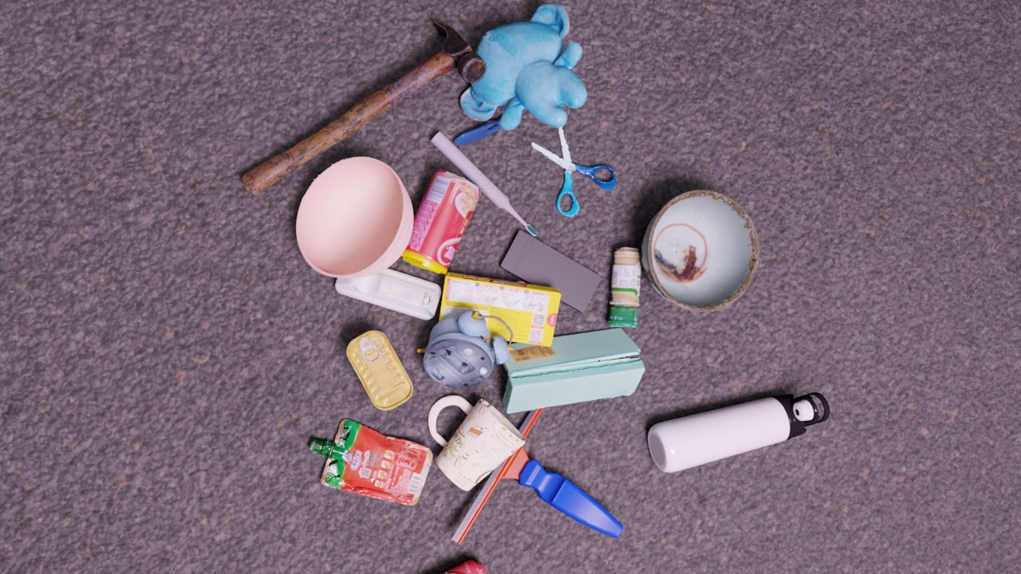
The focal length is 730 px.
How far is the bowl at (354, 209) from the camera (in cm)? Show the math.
Opposite edges: (354, 156), (354, 278)
Actual size parallel to the image plane ≈ 15.0 cm
Size in pixels = 278 - 156 = 122 px
Distance from the camera = focal length * actual size / size in pixels = 730 * 15.0 / 122 = 89.8 cm
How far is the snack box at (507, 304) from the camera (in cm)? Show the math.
Opposite edges: (440, 298), (556, 319)
Actual size parallel to the image plane ≈ 15.4 cm
Size in pixels = sqrt((556 - 440)^2 + (319 - 298)^2) = 118 px
Distance from the camera = focal length * actual size / size in pixels = 730 * 15.4 / 118 = 95.3 cm
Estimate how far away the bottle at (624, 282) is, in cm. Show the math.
Opposite edges: (628, 247), (622, 327)
Actual size parallel to the image plane ≈ 11.1 cm
Size in pixels = sqrt((628 - 622)^2 + (327 - 247)^2) = 80 px
Distance from the camera = focal length * actual size / size in pixels = 730 * 11.1 / 80 = 101.3 cm
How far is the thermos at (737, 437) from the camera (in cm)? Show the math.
Opposite edges: (649, 453), (829, 407)
Actual size parallel to the image plane ≈ 25.6 cm
Size in pixels = sqrt((829 - 649)^2 + (453 - 407)^2) = 186 px
Distance from the camera = focal length * actual size / size in pixels = 730 * 25.6 / 186 = 100.5 cm
